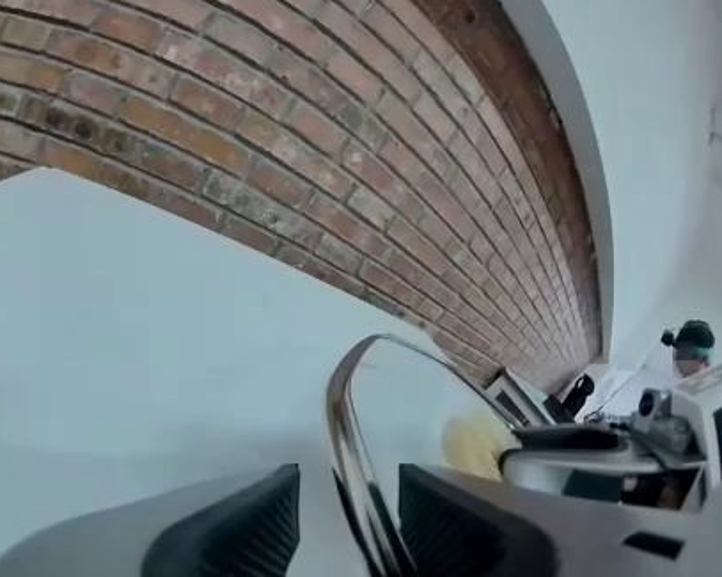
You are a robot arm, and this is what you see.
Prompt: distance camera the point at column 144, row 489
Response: 7.9 cm

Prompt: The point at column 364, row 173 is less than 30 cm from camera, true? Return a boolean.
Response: False

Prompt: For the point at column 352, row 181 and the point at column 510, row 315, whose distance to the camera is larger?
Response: The point at column 510, row 315

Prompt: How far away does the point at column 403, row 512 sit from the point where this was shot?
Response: 8.5 cm

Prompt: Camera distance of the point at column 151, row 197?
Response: 40.3 cm

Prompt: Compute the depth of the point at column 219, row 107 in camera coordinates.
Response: 38.6 cm

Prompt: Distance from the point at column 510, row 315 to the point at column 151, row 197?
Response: 122.1 cm

